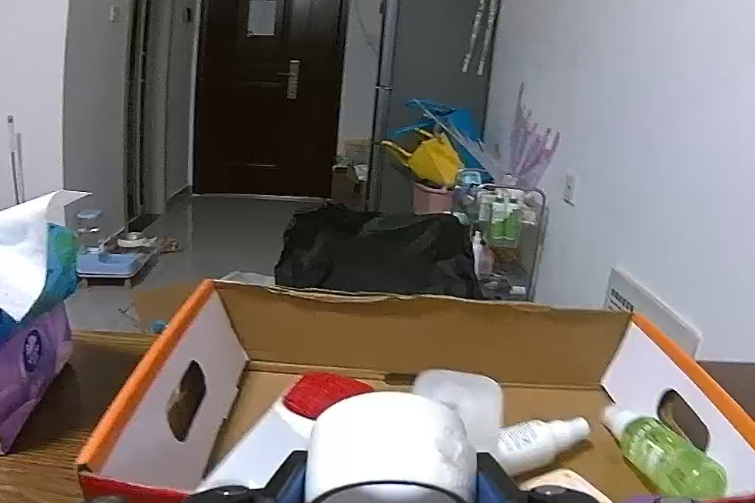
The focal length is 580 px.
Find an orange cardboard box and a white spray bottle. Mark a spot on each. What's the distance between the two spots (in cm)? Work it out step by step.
Orange cardboard box: pixel (167, 381), depth ≈ 29.2 cm
White spray bottle: pixel (539, 438), depth ≈ 32.9 cm
Offset across the image ≈ 21.2 cm
Depth offset = 32.9 − 29.2 = 3.7 cm
Total distance = √(offset across the image² + depth offset²) = √(21.2² + 3.7²) = 21.5 cm
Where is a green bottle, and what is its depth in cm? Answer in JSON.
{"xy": [666, 450], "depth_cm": 30.4}
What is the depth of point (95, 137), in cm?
256.1
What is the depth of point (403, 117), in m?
2.705
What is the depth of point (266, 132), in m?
4.328
